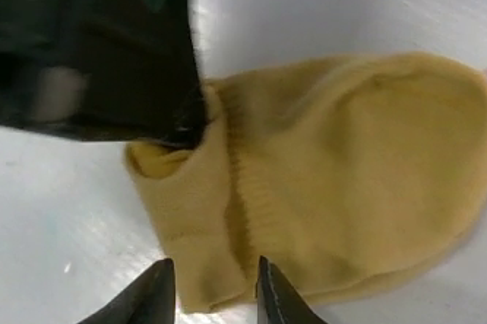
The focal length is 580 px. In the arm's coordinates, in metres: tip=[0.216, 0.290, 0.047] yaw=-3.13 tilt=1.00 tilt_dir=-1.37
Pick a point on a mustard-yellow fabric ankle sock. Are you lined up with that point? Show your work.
Mustard-yellow fabric ankle sock: pixel (347, 168)
Where the gripper would land if it went straight down: (242, 275)
Offset right in the picture ≈ 0.032 m
Offset up in the picture ≈ 0.031 m
Picture right, in the arm's axes = (cos(yaw), sin(yaw)) = (cos(-3.13), sin(-3.13)) = (-1.000, -0.012)
Picture up, in the arm's axes = (-sin(yaw), cos(yaw)) = (0.012, -1.000)
Move = offset right · picture right + offset up · picture up = 0.032 · (-1.000, -0.012) + 0.031 · (0.012, -1.000) = (-0.032, -0.031) m
Goal = tip + move = (0.216, 0.290) + (-0.032, -0.031) = (0.184, 0.259) m
Length of the move = √((-0.032)² + (-0.031)²) = 0.045 m
Lined up (within 0.02 m)? 0.045 ≥ 0.02, so no
